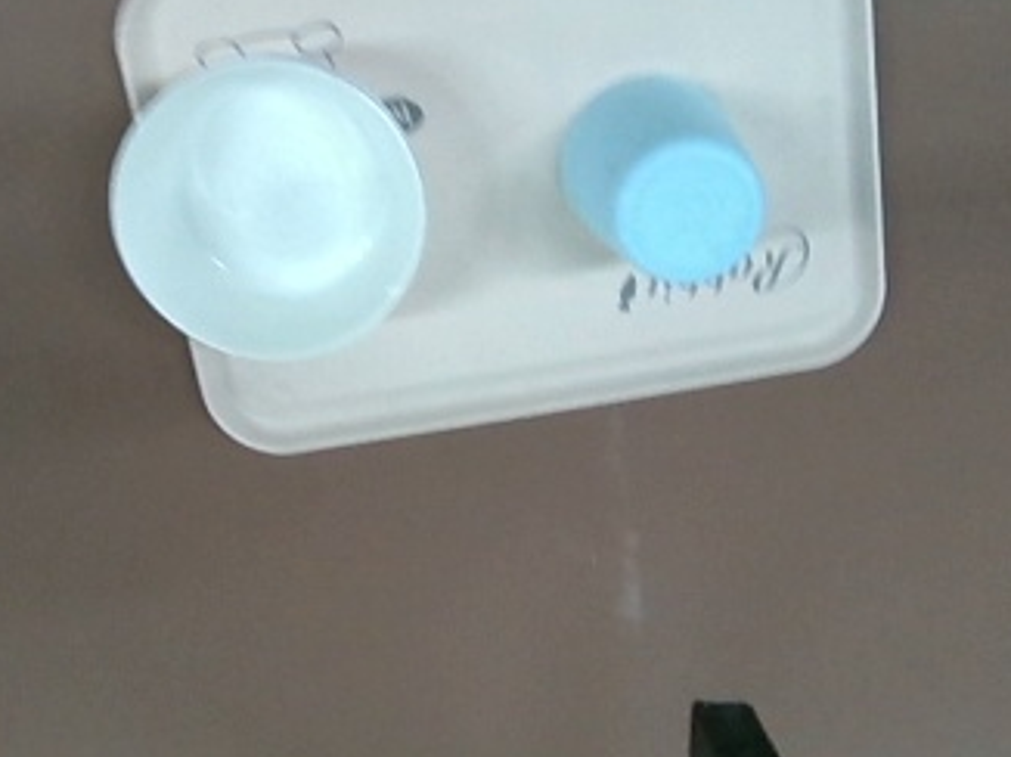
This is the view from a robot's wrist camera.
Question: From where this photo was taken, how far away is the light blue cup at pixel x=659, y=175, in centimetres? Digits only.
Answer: 42.7

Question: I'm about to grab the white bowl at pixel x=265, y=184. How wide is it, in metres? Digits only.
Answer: 0.119

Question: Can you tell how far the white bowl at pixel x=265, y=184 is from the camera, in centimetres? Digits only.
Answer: 49.9

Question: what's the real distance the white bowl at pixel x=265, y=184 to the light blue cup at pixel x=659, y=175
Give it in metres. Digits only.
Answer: 0.165

